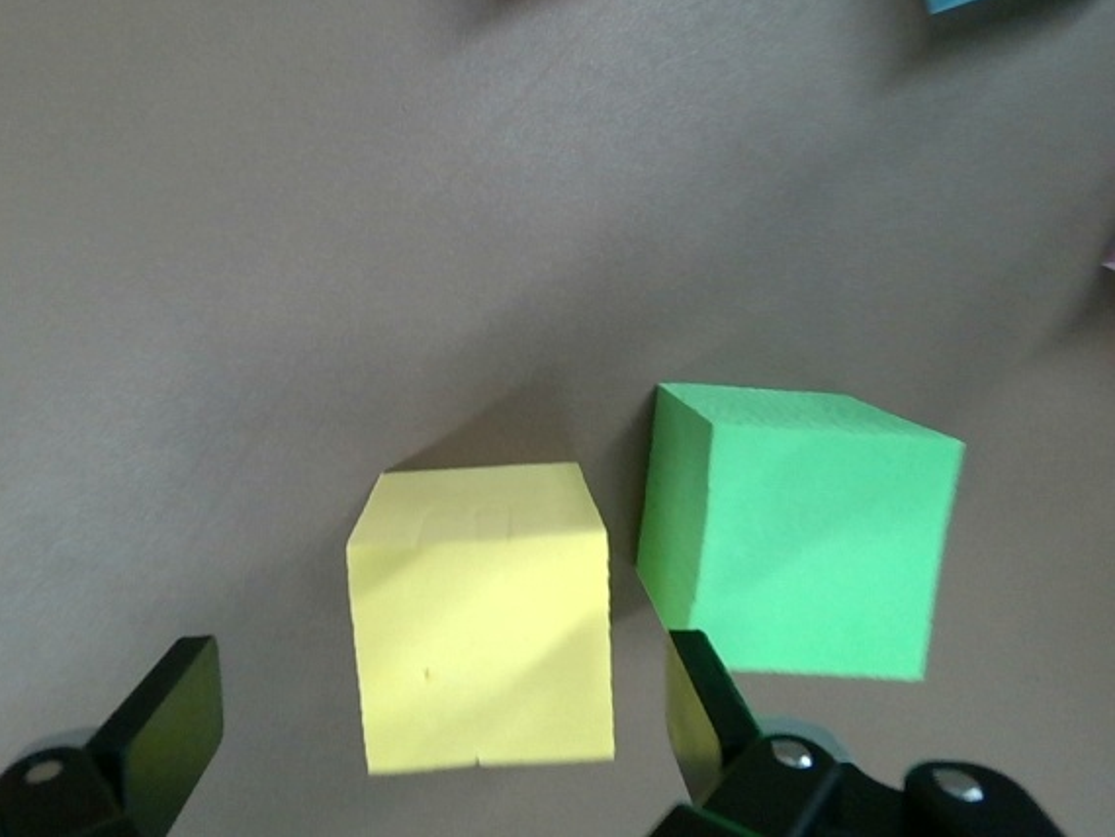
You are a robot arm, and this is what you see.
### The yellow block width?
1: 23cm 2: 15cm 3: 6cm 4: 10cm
3

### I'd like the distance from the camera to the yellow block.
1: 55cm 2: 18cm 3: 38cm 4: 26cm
2

